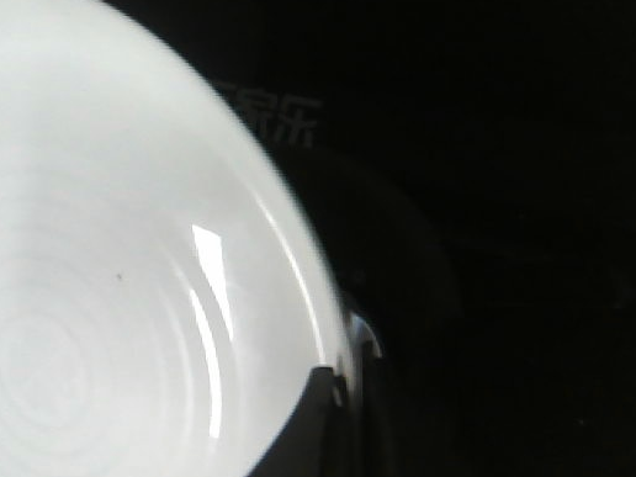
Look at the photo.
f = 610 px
Can you tell how much farther the camera is from the point at 445,356 than from the point at 191,300? [centimetres] No need to be exact. Digits only. Answer: 4
Give the depth of the point at 430,349 relative to the camera. [centimetres] No need to be exact. Digits only. Answer: 17
Distance of the point at 610,139 from the lens? [centimetres] No need to be exact. Digits only. Answer: 16
Looking at this photo, what's the depth of the point at 110,77? [centimetres] No need to be exact. Digits only. Answer: 13
Give me the range from the camera to the point at 69,333. [centimetres] No need to be exact. Digits only. Answer: 14
depth from camera for the point at 611,227
[centimetres] No need to be exact. Digits only. Answer: 16
